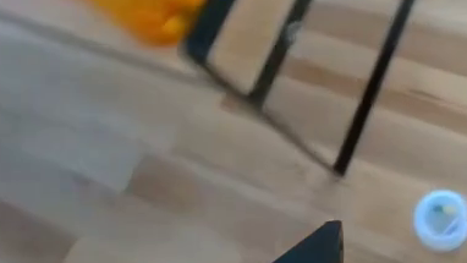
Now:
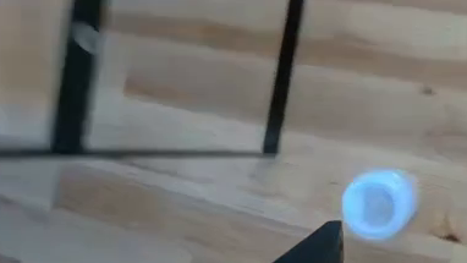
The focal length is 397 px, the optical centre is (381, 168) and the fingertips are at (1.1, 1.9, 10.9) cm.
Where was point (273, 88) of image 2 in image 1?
[351, 122]
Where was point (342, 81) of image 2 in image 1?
[410, 125]
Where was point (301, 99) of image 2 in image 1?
[373, 135]
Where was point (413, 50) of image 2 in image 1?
out of view
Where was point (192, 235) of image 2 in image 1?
[248, 236]
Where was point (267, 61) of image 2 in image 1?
[351, 100]
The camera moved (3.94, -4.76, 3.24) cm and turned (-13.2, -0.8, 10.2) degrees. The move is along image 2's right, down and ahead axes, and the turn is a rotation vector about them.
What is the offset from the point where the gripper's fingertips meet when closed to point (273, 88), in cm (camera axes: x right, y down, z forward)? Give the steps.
Match in image 1: (351, 122)
Lens distortion: small
With the camera's turn undone = (351, 122) rotated by (13.2, 0.8, -10.2) degrees = (339, 32)
Shift in x = 339 - 273 = 66 px
Pixels from centre = 339 - 381 = -42 px
Depth = (focal length × move right - pixels from centre × move ahead) / shift = (397 × 3.94 - (-42) × 3.24) / 66 = (1564.18 - (-136.08)) / 66 = 1700.26 / 66 = 25.8 cm
Right of the camera = (x - centre x) × depth / focal length = (273 - 381) × 25.8 / 397 = -7.0 cm
Down from the camera = (y - centre y) × depth / focal length = (88 - 168) × 25.8 / 397 = -5.2 cm
From the fingertips = (right, down, depth) - fingertips = (-7.0, -5.2, 25.8) - (1.1, 1.9, 10.9) = (-8.1, -7.1, 14.9) cm
Between the fingers? no
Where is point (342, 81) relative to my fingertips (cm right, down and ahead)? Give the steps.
Match in image 1: (410, 125)
Lens distortion: small
With the camera's turn undone = (410, 125) rotated by (13.2, 0.8, -10.2) degrees = (400, 23)
Shift in x = 400 - 342 = 58 px
Pixels from centre = 400 - 381 = 19 px
Depth = (focal length × move right - pixels from centre × move ahead) / shift = (397 × 3.94 - 19 × 3.24) / 58 = (1564.18 - 61.56) / 58 = 1502.62 / 58 = 25.9 cm
Right of the camera = (x - centre x) × depth / focal length = (342 - 381) × 25.9 / 397 = -2.5 cm
Down from the camera = (y - centre y) × depth / focal length = (81 - 168) × 25.9 / 397 = -5.7 cm
From the fingertips = (right, down, depth) - fingertips = (-2.5, -5.7, 25.9) - (1.1, 1.9, 10.9) = (-3.6, -7.6, 15.0) cm
Between the fingers? no
